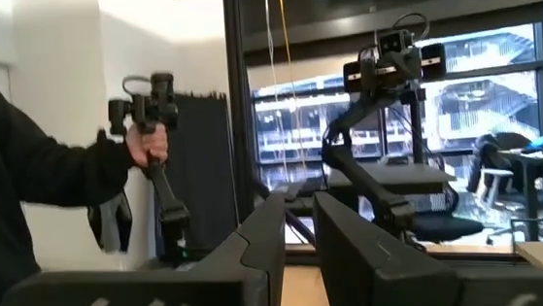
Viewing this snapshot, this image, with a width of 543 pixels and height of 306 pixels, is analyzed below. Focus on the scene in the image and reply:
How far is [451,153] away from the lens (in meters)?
3.609

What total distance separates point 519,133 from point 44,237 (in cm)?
528.6

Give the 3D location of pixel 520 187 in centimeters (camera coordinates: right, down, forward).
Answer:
(228.8, 31.3, 287.2)

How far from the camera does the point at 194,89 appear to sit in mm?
3654

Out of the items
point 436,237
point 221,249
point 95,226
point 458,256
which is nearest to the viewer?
point 221,249

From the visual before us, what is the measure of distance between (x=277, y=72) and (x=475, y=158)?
2517 mm

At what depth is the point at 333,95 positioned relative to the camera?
3.992 m

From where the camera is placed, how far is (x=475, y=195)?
3.418m

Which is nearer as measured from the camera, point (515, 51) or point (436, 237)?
point (436, 237)

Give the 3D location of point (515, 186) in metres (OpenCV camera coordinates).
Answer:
(2.340, 0.317, 2.997)

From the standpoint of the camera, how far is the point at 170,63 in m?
3.657

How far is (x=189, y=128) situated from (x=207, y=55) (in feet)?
2.903

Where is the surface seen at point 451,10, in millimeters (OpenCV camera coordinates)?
(2034, -1618, 3529)

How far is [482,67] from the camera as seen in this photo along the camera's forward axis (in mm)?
3536

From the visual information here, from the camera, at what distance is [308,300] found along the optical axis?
64.0cm

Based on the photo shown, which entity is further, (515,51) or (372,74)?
(515,51)

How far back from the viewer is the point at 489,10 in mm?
3443

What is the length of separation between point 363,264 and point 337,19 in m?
4.149

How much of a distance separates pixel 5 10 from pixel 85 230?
7.577ft

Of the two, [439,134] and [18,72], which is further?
[439,134]

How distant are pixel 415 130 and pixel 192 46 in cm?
279.1

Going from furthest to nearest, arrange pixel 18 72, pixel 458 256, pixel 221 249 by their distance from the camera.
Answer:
pixel 18 72 > pixel 458 256 > pixel 221 249

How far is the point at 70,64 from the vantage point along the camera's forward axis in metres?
2.979
